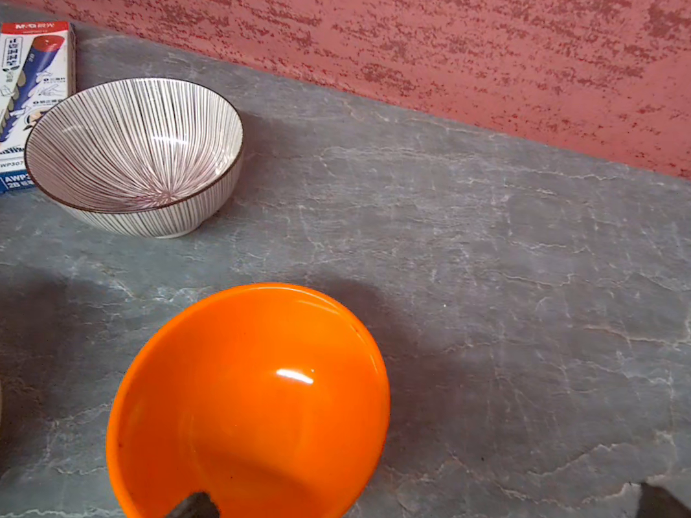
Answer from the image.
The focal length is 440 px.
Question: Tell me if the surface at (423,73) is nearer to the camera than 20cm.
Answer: No

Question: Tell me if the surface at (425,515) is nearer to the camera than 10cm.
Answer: No

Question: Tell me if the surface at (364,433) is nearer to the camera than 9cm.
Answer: No

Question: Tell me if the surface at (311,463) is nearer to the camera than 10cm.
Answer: No

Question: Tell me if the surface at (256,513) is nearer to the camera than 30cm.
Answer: Yes

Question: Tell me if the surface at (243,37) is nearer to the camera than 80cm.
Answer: Yes

